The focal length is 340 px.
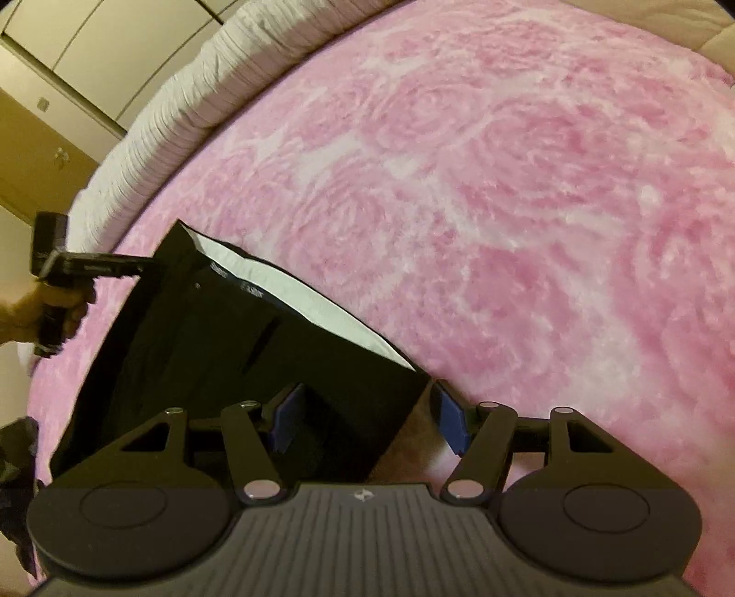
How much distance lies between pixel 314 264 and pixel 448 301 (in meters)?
0.107

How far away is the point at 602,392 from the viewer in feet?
0.352

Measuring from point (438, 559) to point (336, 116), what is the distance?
0.368 m

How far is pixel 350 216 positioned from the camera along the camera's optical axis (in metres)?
0.235

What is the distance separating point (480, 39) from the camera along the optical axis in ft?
0.802

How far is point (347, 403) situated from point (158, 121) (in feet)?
2.227

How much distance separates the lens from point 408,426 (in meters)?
0.143

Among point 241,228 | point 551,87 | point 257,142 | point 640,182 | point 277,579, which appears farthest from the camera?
point 257,142

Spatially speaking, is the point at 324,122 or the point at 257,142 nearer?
the point at 324,122

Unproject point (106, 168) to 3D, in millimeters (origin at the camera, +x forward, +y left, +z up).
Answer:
(662, 670, 377)

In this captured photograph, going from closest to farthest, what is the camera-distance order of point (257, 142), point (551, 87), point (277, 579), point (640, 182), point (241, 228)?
point (277, 579)
point (640, 182)
point (551, 87)
point (241, 228)
point (257, 142)

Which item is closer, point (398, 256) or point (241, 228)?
point (398, 256)

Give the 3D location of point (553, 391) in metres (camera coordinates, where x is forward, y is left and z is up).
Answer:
(0.119, -0.078, -0.033)

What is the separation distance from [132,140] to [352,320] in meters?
0.736

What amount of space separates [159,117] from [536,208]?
69.2cm

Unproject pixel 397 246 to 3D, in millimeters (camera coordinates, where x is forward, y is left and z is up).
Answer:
(199, -22, 38)

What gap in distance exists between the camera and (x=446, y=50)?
26.5cm

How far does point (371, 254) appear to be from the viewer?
209mm

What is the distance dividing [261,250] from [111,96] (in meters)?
2.303

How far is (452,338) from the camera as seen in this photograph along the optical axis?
15.5 cm

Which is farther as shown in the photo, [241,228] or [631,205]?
[241,228]

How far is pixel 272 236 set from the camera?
11.02 inches

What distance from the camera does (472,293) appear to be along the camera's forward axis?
0.521ft
